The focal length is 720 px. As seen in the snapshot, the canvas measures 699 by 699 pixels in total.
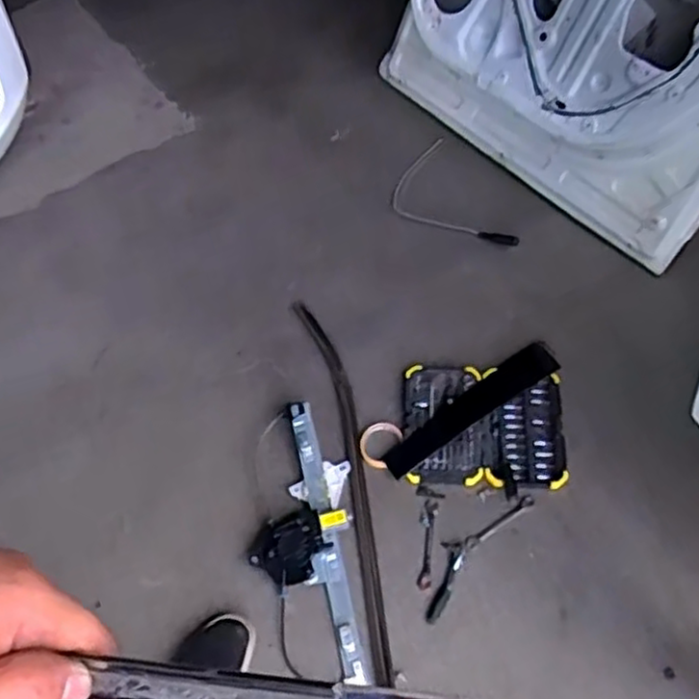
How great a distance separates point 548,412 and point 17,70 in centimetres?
147.2

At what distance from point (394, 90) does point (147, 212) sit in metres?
0.755

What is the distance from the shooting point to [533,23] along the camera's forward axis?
159.2 cm

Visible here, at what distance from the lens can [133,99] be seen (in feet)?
6.834

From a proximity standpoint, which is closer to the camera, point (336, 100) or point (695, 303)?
point (695, 303)

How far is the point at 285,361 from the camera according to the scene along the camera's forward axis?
1.528 metres

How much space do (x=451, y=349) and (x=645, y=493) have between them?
47.3 cm

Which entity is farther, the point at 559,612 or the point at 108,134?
the point at 108,134

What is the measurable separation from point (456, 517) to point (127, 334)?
0.863 metres

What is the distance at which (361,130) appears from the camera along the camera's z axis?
193.9cm

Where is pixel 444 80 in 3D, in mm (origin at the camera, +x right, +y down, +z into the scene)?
(243, -689, 1831)

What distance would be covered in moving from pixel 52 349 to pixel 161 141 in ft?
2.212

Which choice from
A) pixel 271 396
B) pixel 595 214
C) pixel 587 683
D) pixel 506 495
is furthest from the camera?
pixel 595 214

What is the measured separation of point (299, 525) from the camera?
1307 mm

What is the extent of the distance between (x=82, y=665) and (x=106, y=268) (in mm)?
1593

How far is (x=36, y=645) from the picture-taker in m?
0.279

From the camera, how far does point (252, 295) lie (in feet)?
5.456

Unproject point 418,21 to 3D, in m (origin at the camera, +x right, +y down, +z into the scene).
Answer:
(0.177, -0.844, 1.840)

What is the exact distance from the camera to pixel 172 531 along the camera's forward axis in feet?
4.617

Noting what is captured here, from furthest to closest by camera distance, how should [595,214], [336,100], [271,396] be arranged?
[336,100] > [595,214] > [271,396]

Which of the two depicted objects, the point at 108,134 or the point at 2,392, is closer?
the point at 2,392

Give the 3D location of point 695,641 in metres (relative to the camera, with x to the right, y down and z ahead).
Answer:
(0.576, 0.486, 1.190)

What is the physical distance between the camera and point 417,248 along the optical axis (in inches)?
67.57
